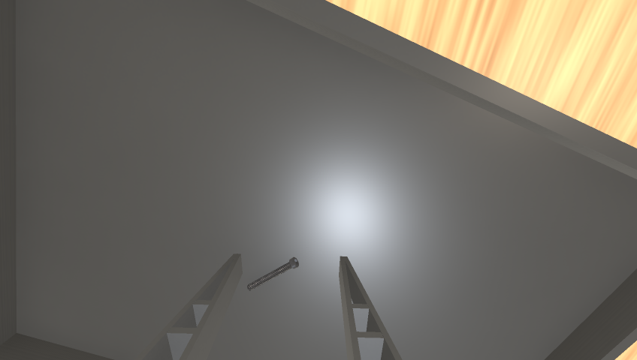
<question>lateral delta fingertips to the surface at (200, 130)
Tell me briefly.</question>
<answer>Something like 1.2in to the left.</answer>
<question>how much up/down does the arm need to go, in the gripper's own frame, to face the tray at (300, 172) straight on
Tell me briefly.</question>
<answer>Just 1.5in up.</answer>
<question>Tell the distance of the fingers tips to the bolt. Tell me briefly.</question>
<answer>The bolt is 0.4in away.</answer>
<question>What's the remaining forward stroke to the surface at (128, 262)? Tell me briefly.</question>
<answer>0.2in in the pointing direction.</answer>
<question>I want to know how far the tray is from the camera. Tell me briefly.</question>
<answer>I'd estimate 3.7in.</answer>
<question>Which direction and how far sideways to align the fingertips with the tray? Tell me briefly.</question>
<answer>It's 0.2in to the right.</answer>
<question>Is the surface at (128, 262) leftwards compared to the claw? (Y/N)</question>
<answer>Y</answer>
